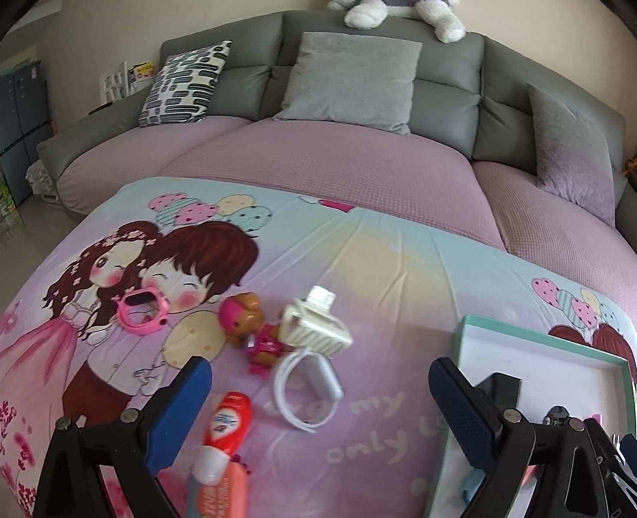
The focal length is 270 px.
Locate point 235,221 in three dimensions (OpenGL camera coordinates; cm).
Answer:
(-10.9, 5.0, -34.0)

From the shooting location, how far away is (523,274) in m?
0.294

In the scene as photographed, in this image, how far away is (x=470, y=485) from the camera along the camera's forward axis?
0.382ft

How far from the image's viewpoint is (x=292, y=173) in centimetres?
47.4

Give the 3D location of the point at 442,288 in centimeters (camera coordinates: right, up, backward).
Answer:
(13.5, -3.0, -26.9)

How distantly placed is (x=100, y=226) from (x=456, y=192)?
647 millimetres

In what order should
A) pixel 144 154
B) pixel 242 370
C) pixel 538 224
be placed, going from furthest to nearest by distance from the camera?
pixel 144 154 > pixel 538 224 > pixel 242 370

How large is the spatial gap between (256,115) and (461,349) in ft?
3.468

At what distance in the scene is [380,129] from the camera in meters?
0.691

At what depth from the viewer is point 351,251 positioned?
0.305 meters

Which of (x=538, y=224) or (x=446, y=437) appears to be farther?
(x=538, y=224)

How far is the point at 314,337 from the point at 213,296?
4.81 inches

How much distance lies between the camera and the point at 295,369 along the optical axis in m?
0.207

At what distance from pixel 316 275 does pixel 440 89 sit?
33.53 inches

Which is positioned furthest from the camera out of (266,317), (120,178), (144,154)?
(144,154)

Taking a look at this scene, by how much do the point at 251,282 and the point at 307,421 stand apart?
5.79 inches

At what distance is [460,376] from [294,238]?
256 millimetres

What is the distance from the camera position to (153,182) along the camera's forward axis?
449mm

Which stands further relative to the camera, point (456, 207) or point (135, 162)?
point (135, 162)

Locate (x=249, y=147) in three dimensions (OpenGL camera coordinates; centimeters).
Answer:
(-16.0, 26.2, -57.3)

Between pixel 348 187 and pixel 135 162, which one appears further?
pixel 135 162

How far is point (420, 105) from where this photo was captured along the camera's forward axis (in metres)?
0.721

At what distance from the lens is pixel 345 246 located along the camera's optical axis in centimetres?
31.0
